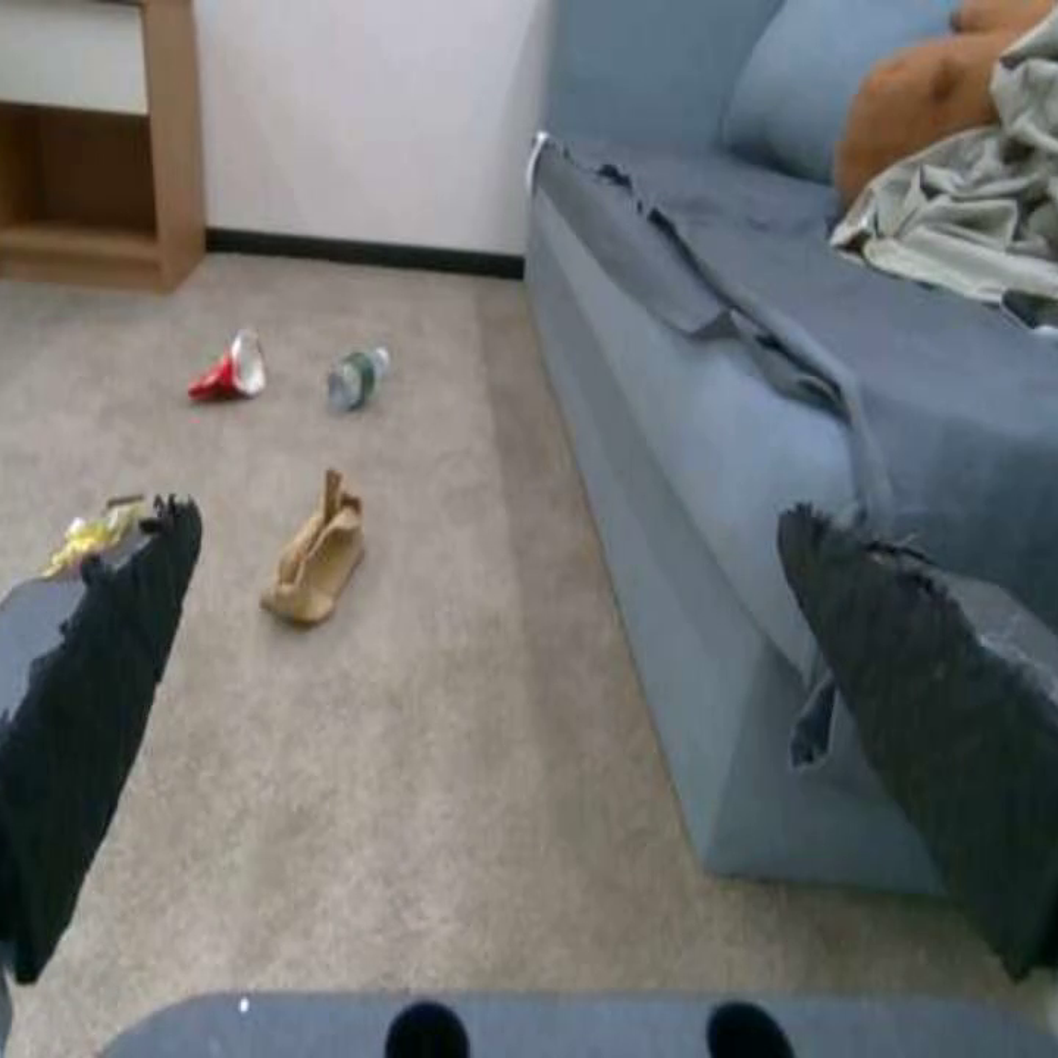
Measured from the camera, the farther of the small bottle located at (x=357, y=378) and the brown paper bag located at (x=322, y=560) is the small bottle.
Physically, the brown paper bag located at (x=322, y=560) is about 15.0 centimeters in length.
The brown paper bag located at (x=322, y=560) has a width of 7.5 centimeters.
